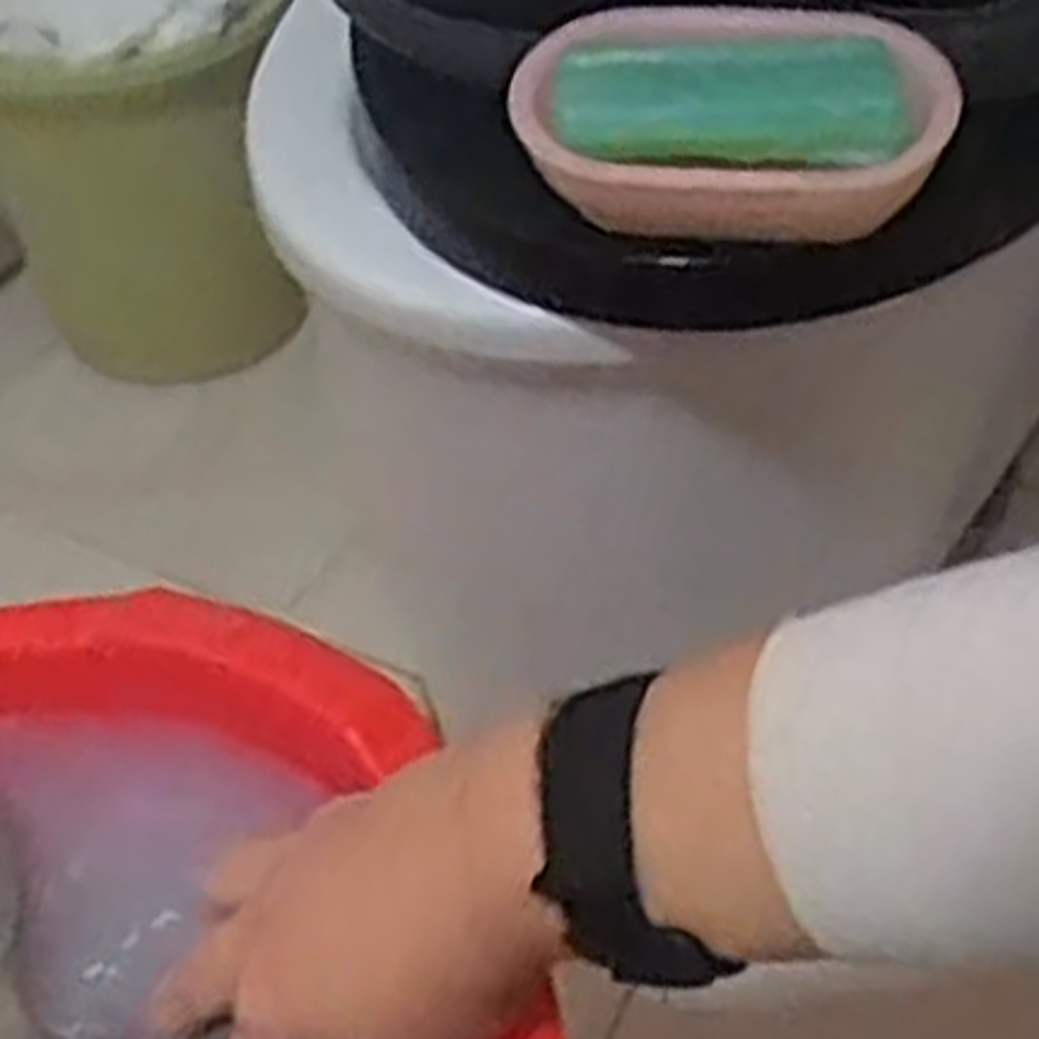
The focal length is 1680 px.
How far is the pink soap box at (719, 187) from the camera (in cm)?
57.8
